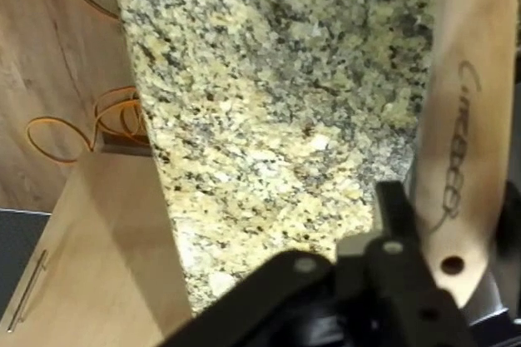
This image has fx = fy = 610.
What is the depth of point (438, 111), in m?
0.150
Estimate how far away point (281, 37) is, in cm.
39.1
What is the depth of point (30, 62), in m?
1.601
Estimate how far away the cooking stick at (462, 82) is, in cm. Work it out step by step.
Real span ≈ 2.0 cm
Endpoints: (430, 78), (513, 89)
Apparent span = √((513 − 430)² + (89 − 78)²) = 84 px
Depth = focal length × real span / apparent span = 610 × 2.0 / 84 = 14.5 cm
